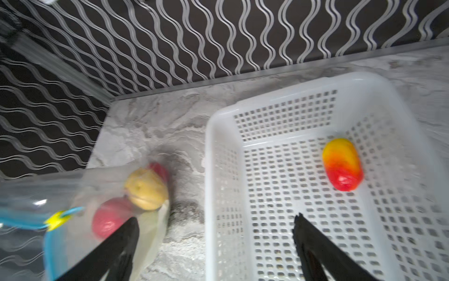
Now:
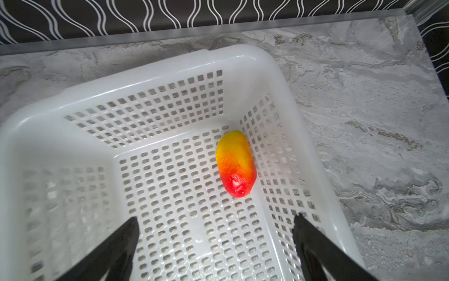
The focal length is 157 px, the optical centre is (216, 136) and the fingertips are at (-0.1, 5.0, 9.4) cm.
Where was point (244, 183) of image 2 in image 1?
[350, 180]
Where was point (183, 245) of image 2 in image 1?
[287, 219]
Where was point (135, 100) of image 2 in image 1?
[271, 109]
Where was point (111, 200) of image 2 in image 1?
[239, 173]
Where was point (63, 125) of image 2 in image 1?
[231, 120]
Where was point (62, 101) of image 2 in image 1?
[237, 107]
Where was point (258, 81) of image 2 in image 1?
[371, 97]
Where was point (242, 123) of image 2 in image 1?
[348, 133]
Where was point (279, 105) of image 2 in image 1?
[394, 116]
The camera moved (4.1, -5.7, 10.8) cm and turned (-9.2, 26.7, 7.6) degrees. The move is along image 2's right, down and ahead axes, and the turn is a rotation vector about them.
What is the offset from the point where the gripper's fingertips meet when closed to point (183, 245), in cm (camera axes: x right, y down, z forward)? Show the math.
In image 1: (287, 219)
Lens distortion: small
Corrected for the turn = (287, 219) rotated by (9.2, -26.7, -7.6) degrees = (215, 179)
Parallax in y = 179 - 245 = -66 px
Pixels from centre = 179 - 136 = 43 px
Depth = (focal length * move down - pixels from centre * move ahead) / parallax = (157 * (-5.7) - 43 * 10.8) / (-66) = (-894.9 - 464.4) / (-66) = -1359.3 / (-66) = 20.6 cm
Right of the camera ≈ -4.4 cm
Down from the camera ≈ 13.4 cm
From the fingertips = (right, down, depth) - fingertips = (-4.4, 13.4, 20.6) - (-0.1, 5.0, 9.4) = (-4.3, 8.4, 11.2) cm
Would closing now pinch that exact spot? no
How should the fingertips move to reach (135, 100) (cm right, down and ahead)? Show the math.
In image 1: (271, 109)
Lens distortion: small
Corrected for the turn = (271, 109) rotated by (9.2, -26.7, -7.6) degrees = (191, 81)
Parallax in x = 191 - 135 = 56 px
Pixels from centre = 191 - 216 = -25 px
Depth = (focal length * move right - pixels from centre * move ahead) / parallax = (157 * 4.1 - (-25) * 10.8) / 56 = (643.7 - (-270)) / 56 = 913.7 / 56 = 16.3 cm
Right of the camera ≈ -8.5 cm
Down from the camera ≈ -3.5 cm
From the fingertips = (right, down, depth) - fingertips = (-8.5, -3.5, 16.3) - (-0.1, 5.0, 9.4) = (-8.4, -8.5, 6.9) cm
Would closing now pinch that exact spot? no
